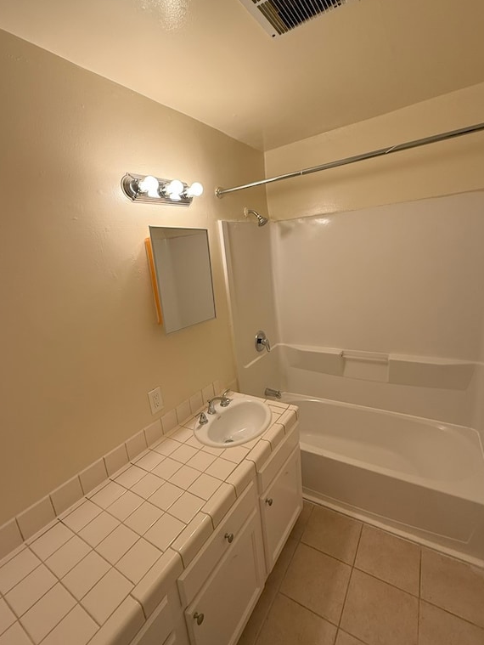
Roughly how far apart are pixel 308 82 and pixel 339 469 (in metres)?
2.04

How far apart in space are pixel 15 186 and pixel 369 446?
2.48 meters

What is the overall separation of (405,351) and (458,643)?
1425mm

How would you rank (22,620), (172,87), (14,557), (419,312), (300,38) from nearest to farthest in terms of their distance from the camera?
(22,620)
(14,557)
(300,38)
(172,87)
(419,312)

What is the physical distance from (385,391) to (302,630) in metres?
1.47

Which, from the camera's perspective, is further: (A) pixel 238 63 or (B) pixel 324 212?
(B) pixel 324 212

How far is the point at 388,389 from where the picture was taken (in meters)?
2.12

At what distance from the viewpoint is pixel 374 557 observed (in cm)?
150

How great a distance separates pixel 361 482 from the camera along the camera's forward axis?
166cm

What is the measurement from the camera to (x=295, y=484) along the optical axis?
153cm

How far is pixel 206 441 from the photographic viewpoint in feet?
4.19

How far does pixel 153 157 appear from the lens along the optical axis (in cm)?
131

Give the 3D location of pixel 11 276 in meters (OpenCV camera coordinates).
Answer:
(-0.72, -0.14, 0.86)

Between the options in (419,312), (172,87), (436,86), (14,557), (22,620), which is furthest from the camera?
(419,312)

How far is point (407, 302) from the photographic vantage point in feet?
6.39

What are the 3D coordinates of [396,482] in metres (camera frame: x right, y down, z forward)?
(0.84, 0.88, 1.56)

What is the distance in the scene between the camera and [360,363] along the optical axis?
218 cm

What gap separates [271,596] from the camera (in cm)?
137

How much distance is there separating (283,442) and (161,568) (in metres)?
0.72

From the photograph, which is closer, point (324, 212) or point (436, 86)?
point (436, 86)

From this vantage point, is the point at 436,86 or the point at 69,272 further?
the point at 436,86

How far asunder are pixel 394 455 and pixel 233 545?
1511mm

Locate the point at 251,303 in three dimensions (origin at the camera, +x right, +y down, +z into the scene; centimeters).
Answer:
(7, -13, 207)
